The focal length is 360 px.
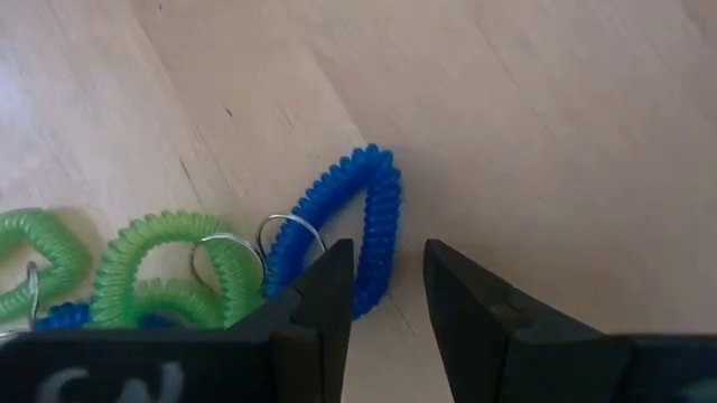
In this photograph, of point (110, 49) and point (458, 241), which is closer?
point (458, 241)

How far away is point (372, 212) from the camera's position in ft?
0.36

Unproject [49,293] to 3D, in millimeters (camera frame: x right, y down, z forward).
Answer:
(-111, 33, 130)

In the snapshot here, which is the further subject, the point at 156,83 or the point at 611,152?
the point at 156,83

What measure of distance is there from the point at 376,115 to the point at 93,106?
10.6 cm

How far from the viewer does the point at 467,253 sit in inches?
4.41

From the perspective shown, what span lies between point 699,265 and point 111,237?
18.9cm

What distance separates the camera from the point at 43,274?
13.1cm

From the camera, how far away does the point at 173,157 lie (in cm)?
12.9

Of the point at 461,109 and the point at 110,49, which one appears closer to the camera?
the point at 461,109

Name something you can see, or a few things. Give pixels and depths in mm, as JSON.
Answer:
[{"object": "blue spring keychain", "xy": [359, 230], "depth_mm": 115}]

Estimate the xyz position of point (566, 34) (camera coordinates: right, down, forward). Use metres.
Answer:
(0.062, -0.050, 0.107)

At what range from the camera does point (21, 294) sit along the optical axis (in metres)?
0.13

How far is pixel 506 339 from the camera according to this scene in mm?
60

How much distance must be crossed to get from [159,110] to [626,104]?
0.15 meters

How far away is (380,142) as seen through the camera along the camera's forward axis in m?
0.12

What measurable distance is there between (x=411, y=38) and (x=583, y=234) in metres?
0.08

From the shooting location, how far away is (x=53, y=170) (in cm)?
13.7
